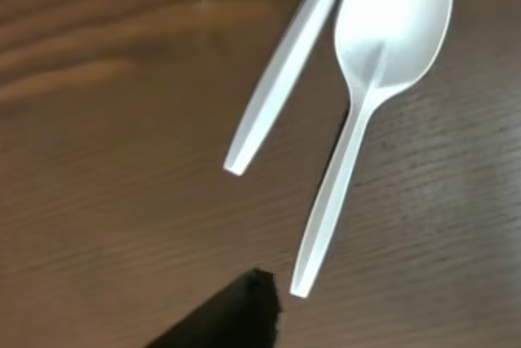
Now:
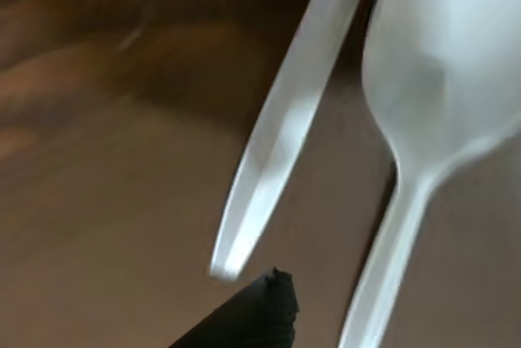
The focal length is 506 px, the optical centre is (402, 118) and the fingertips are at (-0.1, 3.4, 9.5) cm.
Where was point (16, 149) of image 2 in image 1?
[119, 70]
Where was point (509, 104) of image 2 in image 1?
[417, 68]
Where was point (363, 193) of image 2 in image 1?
[328, 122]
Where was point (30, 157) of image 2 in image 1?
[127, 76]
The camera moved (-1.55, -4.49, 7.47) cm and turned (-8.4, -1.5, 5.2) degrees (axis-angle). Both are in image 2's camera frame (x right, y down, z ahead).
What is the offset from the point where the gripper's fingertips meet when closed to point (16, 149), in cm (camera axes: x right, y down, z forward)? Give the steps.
Same point in image 1: (119, 70)
Lens distortion: small
Without the rotation = (119, 70) rotated by (8.4, 1.5, -5.2) degrees = (124, 21)
Disparity in y = 21 − 149 = -128 px
Pixels from centre = 21 − 118 = -97 px
Depth = (focal length × move down − pixels from centre × move ahead) / disparity = (506 × (-4.49) − (-97) × 7.47) / (-128) = (-2271.94 − (-724.59)) / (-128) = -1547.35 / (-128) = 12.1 cm
Right of the camera ≈ -9.4 cm
Down from the camera ≈ 0.7 cm
Offset = (right, down, depth) − fingertips = (-9.4, 0.7, 12.1) − (-0.1, 3.4, 9.5) = (-9.3, -2.7, 2.6) cm
Between the fingers? no
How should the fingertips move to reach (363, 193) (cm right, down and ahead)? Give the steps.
Same point in image 1: (328, 122)
Lens distortion: small
Without the rotation = (328, 122) rotated by (8.4, 1.5, -5.2) degrees = (338, 54)
Disparity in y = 54 − 193 = -139 px
Pixels from centre = 54 − 118 = -64 px
Depth = (focal length × move down − pixels from centre × move ahead) / disparity = (506 × (-4.49) − (-64) × 7.47) / (-139) = (-2271.94 − (-478.08)) / (-139) = -1793.86 / (-139) = 12.9 cm
Right of the camera = (x − centre x) × depth / focal length = (363 − 402) × 12.9 / 506 = -1.0 cm
Down from the camera = (y − centre y) × depth / focal length = (193 − 118) × 12.9 / 506 = 1.9 cm
Offset = (right, down, depth) − fingertips = (-1.0, 1.9, 12.9) − (-0.1, 3.4, 9.5) = (-0.9, -1.5, 3.4) cm
Between the fingers? no
